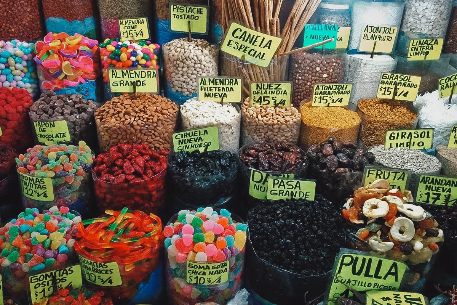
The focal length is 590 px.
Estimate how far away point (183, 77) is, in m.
1.643
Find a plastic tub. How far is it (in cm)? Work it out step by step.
Position in the image: (131, 194)
Opposite edges: (95, 194), (164, 193)
Apparent span = √((164 − 95)² + (194 − 193)²) = 69 px
Physical span ≈ 16.2 cm
Depth = focal length × physical span ÷ apparent span = 590 × 16.2 ÷ 69 = 138.5 cm
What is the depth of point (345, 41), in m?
1.709
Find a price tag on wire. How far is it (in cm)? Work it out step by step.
Position in the image: (398, 87)
Opposite edges: (378, 87), (418, 87)
Apparent span = 418 − 378 = 40 px
Physical span ≈ 11.0 cm
Depth = focal length × physical span ÷ apparent span = 590 × 11.0 ÷ 40 = 162.2 cm
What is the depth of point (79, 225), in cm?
127.4
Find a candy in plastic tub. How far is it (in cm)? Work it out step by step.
Position in the image: (56, 176)
Opposite edges: (16, 169), (89, 183)
Apparent span = √((89 − 16)² + (183 − 169)²) = 74 px
Physical span ≈ 17.2 cm
Depth = focal length × physical span ÷ apparent span = 590 × 17.2 ÷ 74 = 137.1 cm
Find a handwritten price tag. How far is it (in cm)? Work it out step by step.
Position in the image: (101, 272)
Opposite edges: (80, 265), (121, 280)
Apparent span = √((121 − 80)² + (280 − 265)²) = 44 px
Physical span ≈ 9.1 cm
Depth = focal length × physical span ÷ apparent span = 590 × 9.1 ÷ 44 = 122.0 cm
